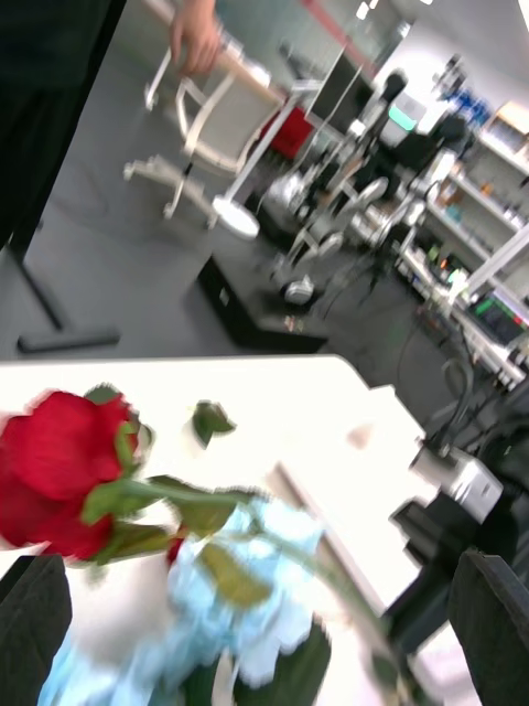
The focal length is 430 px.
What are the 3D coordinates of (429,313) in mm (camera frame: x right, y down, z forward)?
(2041, -481, 5270)

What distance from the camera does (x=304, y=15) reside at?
18.114 ft

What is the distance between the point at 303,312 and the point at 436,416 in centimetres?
151.3

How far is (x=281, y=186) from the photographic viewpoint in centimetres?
497.5

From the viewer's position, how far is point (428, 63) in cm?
557.2

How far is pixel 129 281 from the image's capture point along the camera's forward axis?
2.140 m

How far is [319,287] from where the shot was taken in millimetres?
2686

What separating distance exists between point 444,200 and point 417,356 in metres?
2.668

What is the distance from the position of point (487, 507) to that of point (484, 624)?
0.202 m

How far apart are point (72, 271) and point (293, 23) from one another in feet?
17.955

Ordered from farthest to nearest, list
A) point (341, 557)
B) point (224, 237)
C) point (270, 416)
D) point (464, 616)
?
1. point (224, 237)
2. point (270, 416)
3. point (341, 557)
4. point (464, 616)

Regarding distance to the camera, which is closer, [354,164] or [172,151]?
[354,164]

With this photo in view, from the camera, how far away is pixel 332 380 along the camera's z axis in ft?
3.144

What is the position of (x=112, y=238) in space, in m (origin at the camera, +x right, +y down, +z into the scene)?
(-0.804, -0.618, 2.325)

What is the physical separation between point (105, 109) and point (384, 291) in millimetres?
3417

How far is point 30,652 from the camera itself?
0.083m

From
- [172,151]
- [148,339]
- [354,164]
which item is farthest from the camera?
[172,151]

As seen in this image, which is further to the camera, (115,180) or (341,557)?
(115,180)

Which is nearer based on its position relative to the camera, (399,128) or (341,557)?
(341,557)

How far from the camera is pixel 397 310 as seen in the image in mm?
4868

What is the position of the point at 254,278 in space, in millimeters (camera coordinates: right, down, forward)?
(-49, -454, 2632)

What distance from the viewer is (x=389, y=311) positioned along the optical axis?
4.642 meters

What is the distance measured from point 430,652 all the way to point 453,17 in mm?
6936
